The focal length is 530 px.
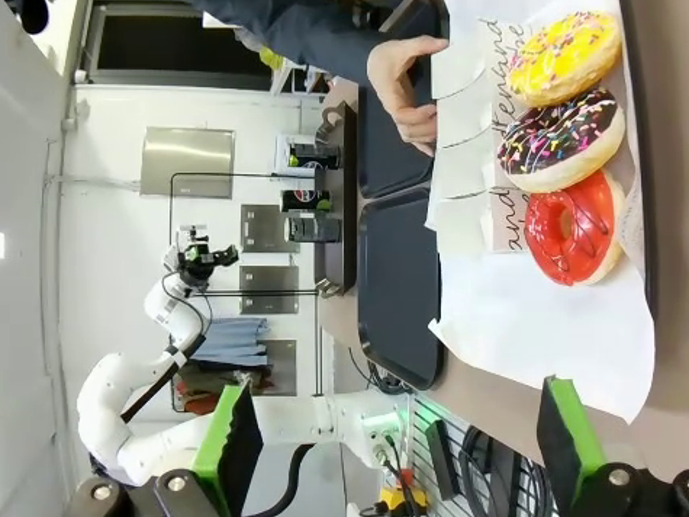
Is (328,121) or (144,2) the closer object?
(328,121)

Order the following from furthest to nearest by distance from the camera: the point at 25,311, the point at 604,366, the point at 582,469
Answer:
1. the point at 25,311
2. the point at 604,366
3. the point at 582,469

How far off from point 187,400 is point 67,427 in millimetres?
1079

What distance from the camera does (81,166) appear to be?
3.923m

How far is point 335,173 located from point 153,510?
1.080 meters

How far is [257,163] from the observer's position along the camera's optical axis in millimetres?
4312

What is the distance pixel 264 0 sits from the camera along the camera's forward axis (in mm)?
727

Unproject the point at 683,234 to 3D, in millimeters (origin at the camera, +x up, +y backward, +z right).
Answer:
(14, -281, 212)

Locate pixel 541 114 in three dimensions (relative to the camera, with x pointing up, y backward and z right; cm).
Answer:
(9.9, -33.4, 13.5)

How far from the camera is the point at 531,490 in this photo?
66.9 centimetres

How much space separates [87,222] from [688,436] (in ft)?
14.285

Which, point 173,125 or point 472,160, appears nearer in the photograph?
point 472,160

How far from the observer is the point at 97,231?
395.8cm

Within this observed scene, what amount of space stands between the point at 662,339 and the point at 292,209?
3.078 ft

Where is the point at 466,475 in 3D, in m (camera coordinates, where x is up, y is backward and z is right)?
(-0.374, -0.833, 0.204)

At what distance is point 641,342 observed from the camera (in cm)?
28.1

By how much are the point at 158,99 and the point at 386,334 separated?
3919 mm

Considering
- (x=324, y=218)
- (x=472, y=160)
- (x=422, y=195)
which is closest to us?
(x=472, y=160)

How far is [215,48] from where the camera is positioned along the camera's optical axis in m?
4.203

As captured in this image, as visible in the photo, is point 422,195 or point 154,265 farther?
point 154,265

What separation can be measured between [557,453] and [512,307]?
0.356m

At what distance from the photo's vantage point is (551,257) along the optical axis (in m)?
0.359

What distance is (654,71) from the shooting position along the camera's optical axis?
29.5 centimetres
